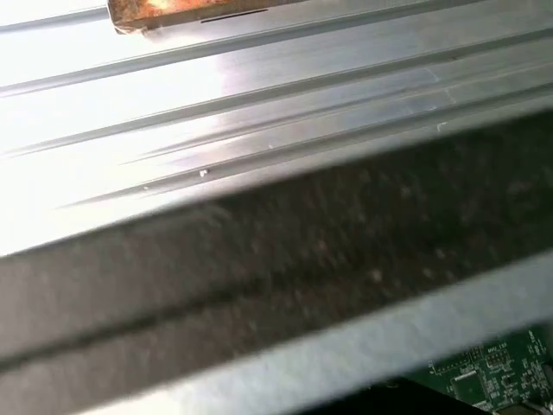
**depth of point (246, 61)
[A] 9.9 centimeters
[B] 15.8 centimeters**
B

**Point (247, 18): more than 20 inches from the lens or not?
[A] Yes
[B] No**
B

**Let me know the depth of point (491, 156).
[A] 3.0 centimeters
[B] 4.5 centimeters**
A

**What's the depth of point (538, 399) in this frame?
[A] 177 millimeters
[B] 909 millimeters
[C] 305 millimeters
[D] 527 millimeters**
A

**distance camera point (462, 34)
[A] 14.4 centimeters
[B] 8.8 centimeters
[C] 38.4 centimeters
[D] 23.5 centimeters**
D

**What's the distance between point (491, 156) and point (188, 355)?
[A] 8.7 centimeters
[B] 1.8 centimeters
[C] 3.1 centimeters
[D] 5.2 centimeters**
C

